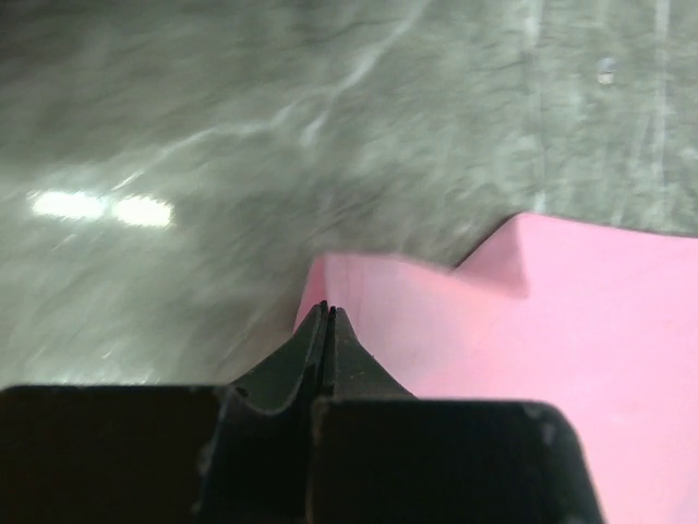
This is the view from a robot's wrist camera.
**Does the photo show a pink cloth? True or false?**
True.

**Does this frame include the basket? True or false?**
False.

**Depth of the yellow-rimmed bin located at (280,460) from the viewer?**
No yellow-rimmed bin in this image.

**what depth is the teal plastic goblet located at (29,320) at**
Not in the image.

